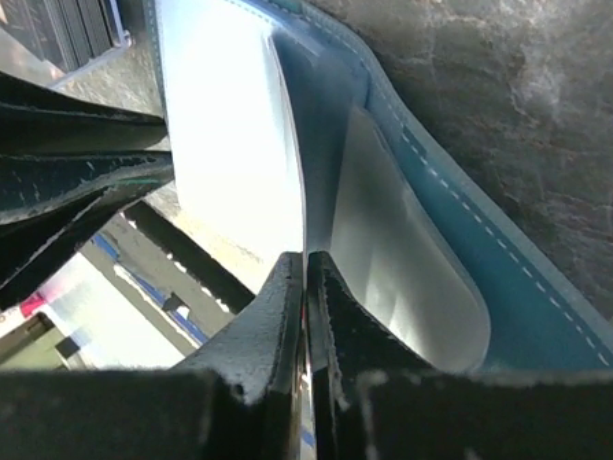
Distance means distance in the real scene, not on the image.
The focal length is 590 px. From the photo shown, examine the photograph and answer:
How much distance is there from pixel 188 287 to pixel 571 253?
0.235 metres

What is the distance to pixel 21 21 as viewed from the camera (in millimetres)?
194

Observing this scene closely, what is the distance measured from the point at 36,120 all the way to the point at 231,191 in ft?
0.200

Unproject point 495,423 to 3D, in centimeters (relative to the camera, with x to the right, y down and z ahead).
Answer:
(1.0, 1.0, 3.3)

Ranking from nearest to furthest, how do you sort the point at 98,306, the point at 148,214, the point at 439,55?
the point at 439,55
the point at 148,214
the point at 98,306

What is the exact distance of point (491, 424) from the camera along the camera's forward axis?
33mm

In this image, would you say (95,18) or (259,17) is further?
(95,18)

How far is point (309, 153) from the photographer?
0.494 ft

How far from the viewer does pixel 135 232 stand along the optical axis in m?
0.333

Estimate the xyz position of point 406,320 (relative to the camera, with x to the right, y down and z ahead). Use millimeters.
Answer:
(26, 23, 154)

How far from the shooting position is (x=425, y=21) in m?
0.111

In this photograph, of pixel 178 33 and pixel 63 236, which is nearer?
pixel 178 33

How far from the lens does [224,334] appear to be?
0.093 metres

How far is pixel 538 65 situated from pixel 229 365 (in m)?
0.071

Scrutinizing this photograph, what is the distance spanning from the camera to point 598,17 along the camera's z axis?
8.8 centimetres

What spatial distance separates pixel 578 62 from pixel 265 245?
125 mm

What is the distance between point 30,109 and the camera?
0.167 m

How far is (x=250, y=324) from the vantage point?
97 millimetres

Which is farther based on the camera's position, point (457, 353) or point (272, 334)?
point (457, 353)

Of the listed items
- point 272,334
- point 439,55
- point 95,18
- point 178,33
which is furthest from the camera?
point 95,18

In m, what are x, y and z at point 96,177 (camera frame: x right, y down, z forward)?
(-0.062, -0.016, 0.176)

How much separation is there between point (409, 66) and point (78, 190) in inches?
3.98
